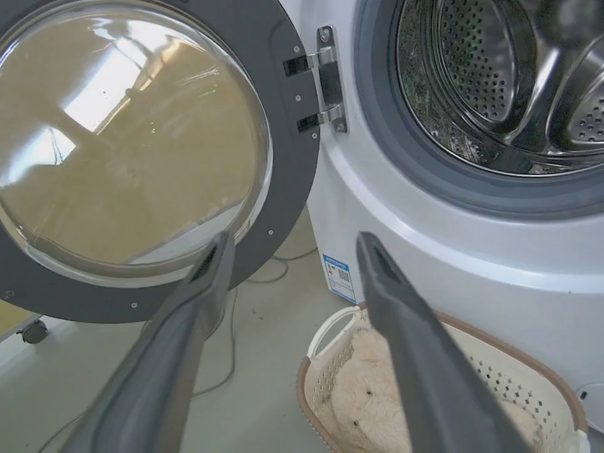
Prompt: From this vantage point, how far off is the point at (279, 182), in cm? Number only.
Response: 42.8

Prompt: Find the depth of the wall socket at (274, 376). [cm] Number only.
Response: No wall socket in view

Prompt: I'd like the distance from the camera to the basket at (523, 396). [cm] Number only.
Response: 39.7

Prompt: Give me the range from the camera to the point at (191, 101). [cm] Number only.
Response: 32.4

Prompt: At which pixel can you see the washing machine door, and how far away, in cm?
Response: (121, 145), 31.3 cm

